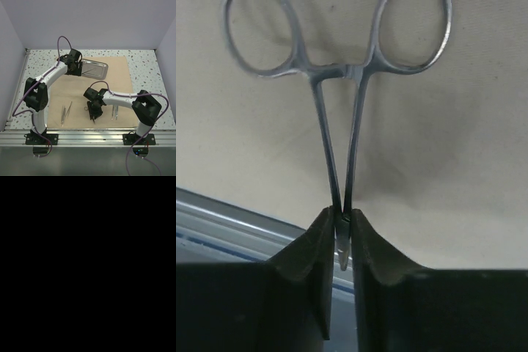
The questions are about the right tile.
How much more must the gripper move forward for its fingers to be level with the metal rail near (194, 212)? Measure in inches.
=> around 1.8 in
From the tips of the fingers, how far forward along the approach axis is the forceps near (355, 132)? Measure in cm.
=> around 1.5 cm
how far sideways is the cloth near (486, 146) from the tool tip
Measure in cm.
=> right by 6.0 cm
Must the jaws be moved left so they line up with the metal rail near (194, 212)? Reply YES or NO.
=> YES
